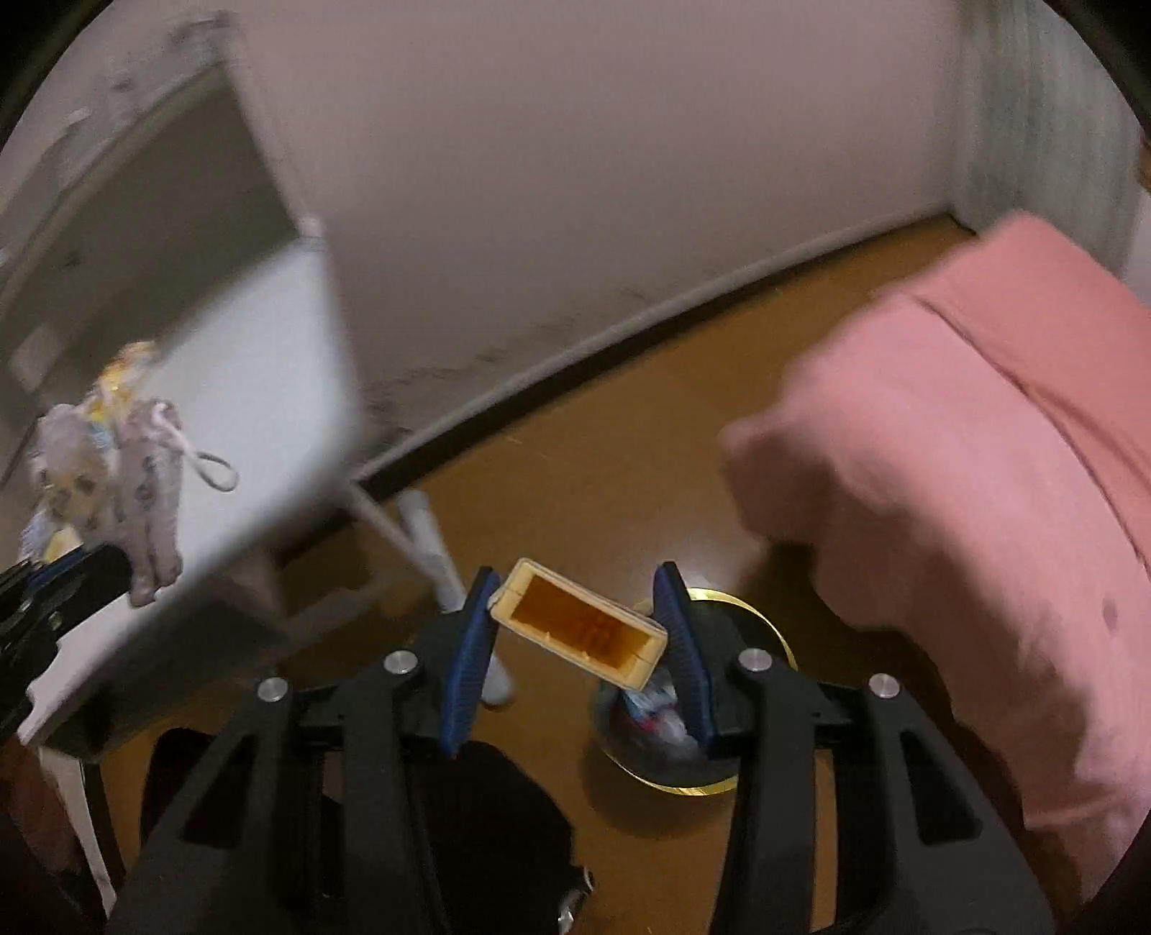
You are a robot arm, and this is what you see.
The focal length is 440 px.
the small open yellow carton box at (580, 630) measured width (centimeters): 1.6
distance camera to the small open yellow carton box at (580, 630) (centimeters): 9.2
